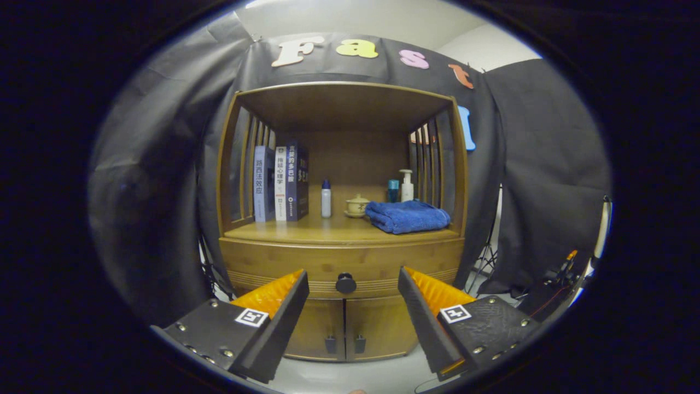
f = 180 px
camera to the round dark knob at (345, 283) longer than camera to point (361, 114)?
no
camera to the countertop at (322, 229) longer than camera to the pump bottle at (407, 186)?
no
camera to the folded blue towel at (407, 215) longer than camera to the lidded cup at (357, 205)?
no
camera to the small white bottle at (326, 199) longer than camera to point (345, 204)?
no
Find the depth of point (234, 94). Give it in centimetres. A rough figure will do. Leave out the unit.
29
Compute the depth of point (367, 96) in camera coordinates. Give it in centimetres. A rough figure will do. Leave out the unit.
37
